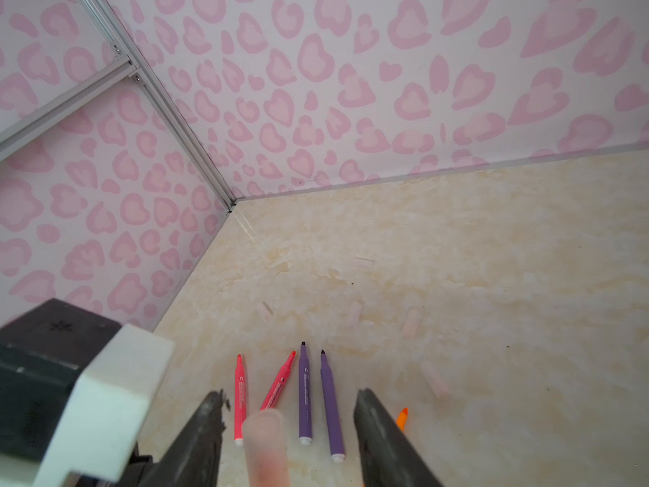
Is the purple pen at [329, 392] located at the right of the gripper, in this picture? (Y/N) Y.
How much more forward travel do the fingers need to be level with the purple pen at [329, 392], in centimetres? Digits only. 17.5
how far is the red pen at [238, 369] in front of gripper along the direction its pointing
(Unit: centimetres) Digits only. 24.6
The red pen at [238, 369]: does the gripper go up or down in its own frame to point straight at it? down
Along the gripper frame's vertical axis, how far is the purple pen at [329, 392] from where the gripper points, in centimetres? 22.4 down
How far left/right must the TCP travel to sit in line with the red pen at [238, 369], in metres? 0.072 left
